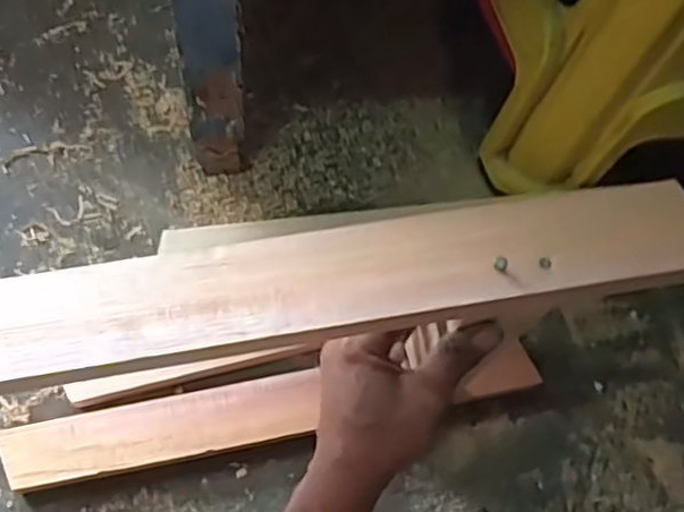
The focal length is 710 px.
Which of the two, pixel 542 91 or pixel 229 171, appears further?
pixel 229 171

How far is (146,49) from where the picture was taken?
77.2 centimetres

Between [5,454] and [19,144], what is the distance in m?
0.325

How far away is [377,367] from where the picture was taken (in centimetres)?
41.7

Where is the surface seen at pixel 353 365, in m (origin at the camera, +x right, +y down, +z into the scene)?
(0.005, 0.065, 0.417)

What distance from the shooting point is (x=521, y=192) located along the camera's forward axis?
2.398 feet

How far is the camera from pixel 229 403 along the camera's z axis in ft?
1.980

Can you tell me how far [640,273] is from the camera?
1.330ft

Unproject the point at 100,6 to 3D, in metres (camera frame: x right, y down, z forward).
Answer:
(-0.276, -0.282, 0.791)

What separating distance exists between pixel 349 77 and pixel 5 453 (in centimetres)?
51.4

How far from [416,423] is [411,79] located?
0.479 m

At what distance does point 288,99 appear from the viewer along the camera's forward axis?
0.767 m

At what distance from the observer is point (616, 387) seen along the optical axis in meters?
0.685

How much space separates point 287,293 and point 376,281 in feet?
0.156

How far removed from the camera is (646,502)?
644 millimetres

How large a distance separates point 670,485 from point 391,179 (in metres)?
0.385

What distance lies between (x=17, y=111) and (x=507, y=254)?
22.30 inches

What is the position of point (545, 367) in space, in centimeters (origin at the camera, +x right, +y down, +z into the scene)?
(19.0, 10.8, 68.7)

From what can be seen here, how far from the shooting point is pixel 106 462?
0.570 metres
